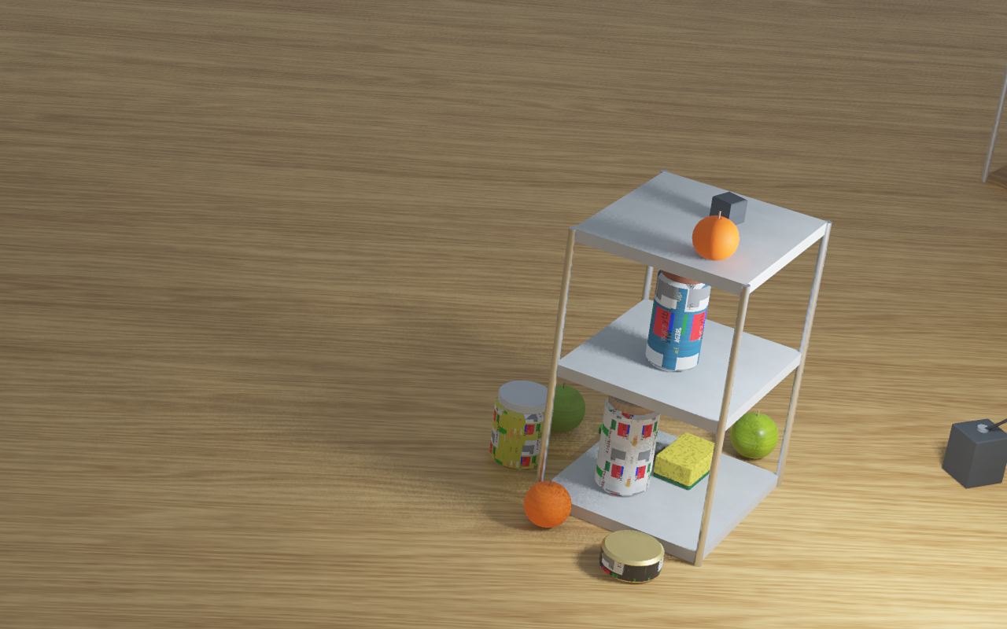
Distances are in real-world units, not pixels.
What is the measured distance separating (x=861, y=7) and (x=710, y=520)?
2.696 m

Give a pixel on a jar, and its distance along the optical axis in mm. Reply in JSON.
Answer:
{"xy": [676, 322], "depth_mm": 2779}

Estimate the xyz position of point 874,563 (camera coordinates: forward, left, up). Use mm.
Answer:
(2847, -513, -345)

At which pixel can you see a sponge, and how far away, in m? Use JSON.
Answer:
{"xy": [684, 461], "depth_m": 2.936}

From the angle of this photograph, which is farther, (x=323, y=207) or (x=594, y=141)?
(x=594, y=141)

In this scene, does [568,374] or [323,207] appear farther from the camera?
[323,207]

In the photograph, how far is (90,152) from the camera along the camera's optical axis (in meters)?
3.863

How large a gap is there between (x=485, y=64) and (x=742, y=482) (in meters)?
1.814

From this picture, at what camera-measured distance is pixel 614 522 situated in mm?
2843

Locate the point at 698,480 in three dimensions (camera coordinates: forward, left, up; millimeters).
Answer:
(2957, -281, -239)

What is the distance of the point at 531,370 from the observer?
3.257 m

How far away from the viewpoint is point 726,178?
161.02 inches

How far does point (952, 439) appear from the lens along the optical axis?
308.0cm

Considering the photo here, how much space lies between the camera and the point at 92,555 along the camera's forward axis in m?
2.661

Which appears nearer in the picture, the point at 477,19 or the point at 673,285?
the point at 673,285

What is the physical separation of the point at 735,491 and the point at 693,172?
1.271 meters

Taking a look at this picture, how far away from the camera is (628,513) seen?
2.864 m

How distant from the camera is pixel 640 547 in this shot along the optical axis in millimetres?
2753

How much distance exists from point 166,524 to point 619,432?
0.632 meters
